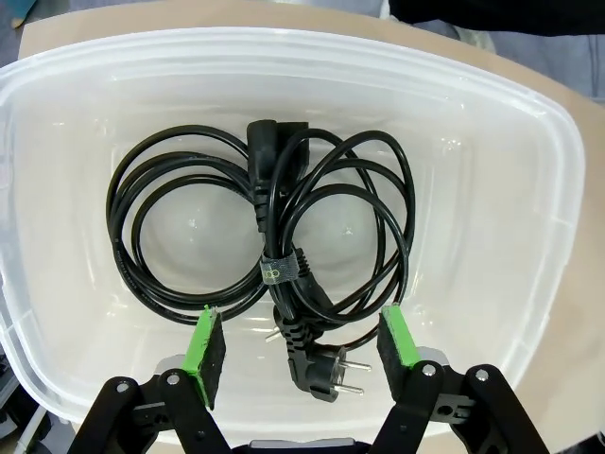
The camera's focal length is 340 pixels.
depth order point (112,62) vs point (136,242) - farther: point (136,242)
straight-line distance point (129,61) to point (60,197) (cm): 12.6
camera-to-point (129,61) distance (cm): 11.9
point (314,38) depth (from camera) (cm): 11.5
point (277,243) depth value (cm): 18.0
estimated depth of point (51,59) (cm): 10.5
distance from camera to point (60,197) (cm): 19.1
straight-line distance point (51,59) to point (277,243) (cm): 14.5
